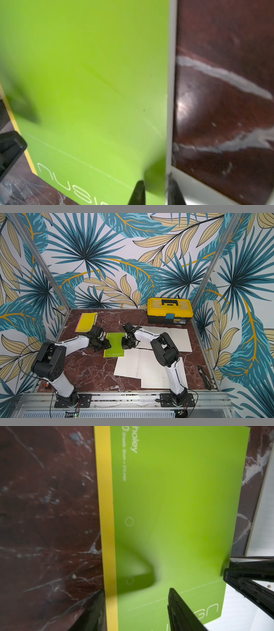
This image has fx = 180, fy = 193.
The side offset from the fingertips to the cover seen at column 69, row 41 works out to 4.2 cm to the left.
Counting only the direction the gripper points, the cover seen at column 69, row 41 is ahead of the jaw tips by 2.5 cm.
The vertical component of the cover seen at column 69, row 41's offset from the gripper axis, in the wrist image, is 6.8 cm up.
